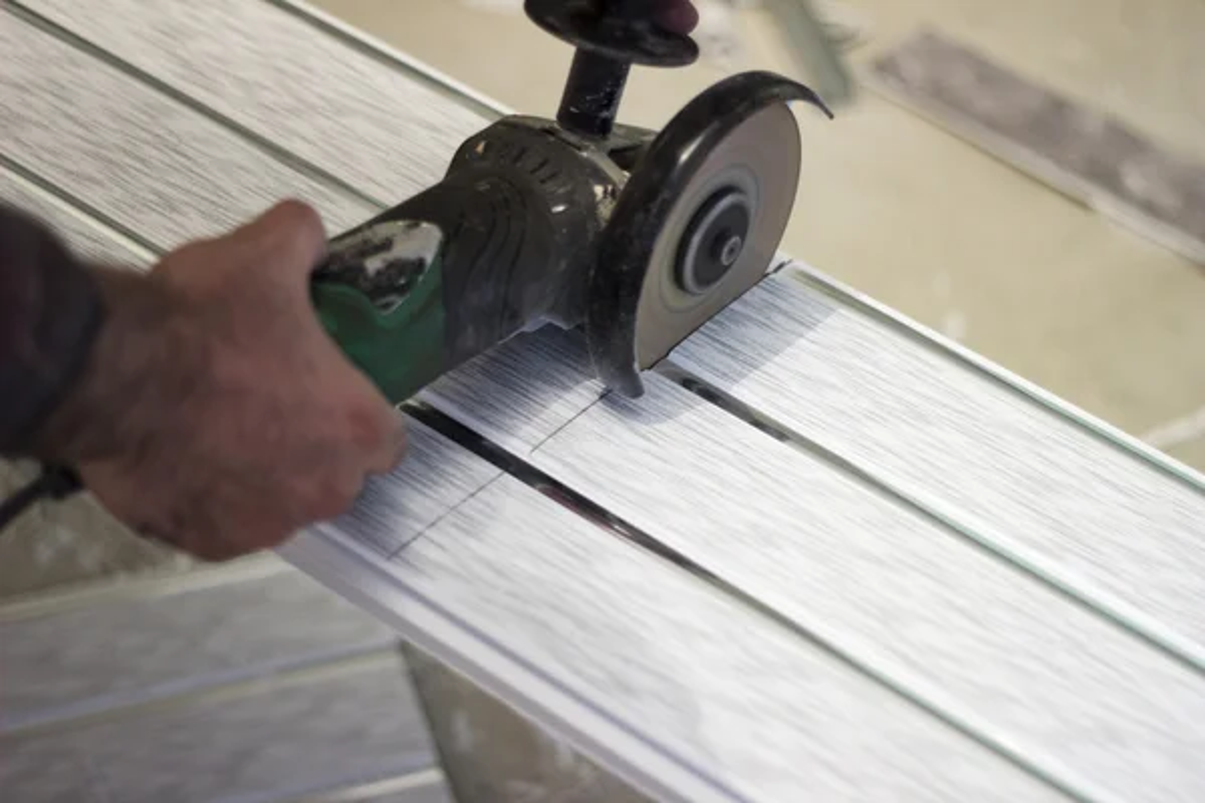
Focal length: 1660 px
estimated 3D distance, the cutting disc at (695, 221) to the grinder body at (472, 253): 88 millimetres.
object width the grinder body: 60 millimetres.
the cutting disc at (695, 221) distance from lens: 621 millimetres.
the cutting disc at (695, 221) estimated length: 131 millimetres.
